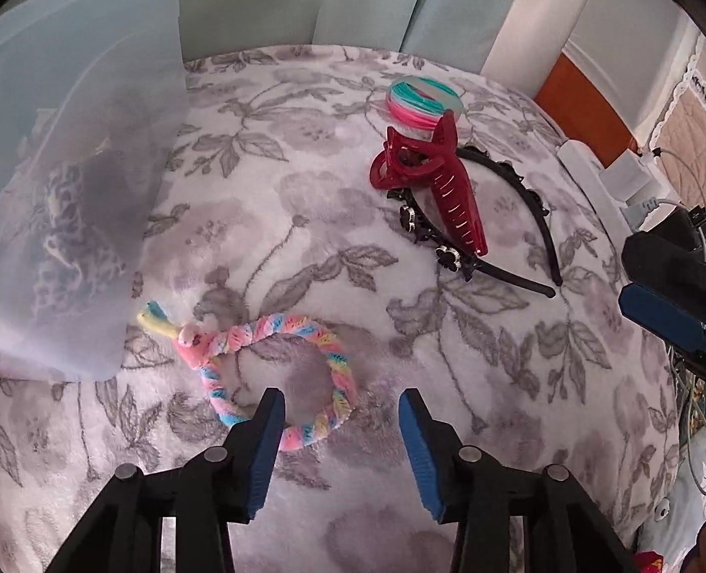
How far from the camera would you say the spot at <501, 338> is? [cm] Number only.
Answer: 15.8
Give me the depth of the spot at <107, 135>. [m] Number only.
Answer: 0.102
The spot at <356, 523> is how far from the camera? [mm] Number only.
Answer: 107
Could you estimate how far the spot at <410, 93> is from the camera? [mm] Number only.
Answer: 227
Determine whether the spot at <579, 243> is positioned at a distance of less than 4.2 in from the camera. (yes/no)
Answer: No.
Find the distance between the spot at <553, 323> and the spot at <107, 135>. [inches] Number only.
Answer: 10.9
